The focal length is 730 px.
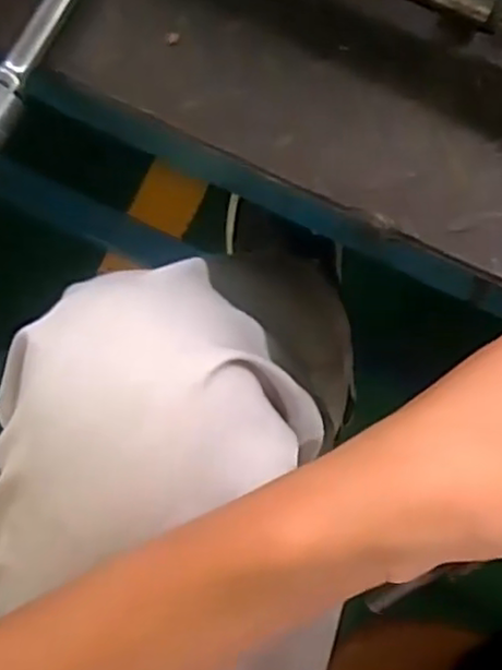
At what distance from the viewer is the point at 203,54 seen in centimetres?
31.0

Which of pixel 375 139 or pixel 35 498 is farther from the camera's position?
pixel 375 139

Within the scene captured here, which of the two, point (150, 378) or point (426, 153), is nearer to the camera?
point (150, 378)

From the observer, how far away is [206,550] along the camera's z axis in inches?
8.14

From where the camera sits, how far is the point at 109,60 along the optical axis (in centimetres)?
31.0

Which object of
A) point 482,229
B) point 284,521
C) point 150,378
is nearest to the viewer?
point 284,521

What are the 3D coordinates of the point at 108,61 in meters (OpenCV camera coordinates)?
(-0.057, -0.110, 0.310)

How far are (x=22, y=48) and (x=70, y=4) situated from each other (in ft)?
0.092

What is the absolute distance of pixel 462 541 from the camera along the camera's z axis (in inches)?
7.20

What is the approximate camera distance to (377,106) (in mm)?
304

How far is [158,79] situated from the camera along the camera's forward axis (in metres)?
0.307

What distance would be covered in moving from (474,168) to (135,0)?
0.510ft

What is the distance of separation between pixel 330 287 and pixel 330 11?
334 millimetres

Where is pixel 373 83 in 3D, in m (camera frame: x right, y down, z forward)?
(0.052, -0.104, 0.306)

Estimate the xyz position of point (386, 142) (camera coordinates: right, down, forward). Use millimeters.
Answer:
(56, -79, 301)

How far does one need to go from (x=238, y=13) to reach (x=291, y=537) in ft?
0.728

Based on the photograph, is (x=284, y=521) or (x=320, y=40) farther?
(x=320, y=40)

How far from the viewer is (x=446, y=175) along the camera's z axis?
0.298 meters

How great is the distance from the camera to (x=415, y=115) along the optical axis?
0.995ft

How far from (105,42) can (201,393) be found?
0.507 ft

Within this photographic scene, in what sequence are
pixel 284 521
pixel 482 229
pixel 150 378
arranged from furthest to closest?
pixel 482 229, pixel 150 378, pixel 284 521

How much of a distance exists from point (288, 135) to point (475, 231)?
0.279 feet

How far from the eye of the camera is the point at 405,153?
0.984ft
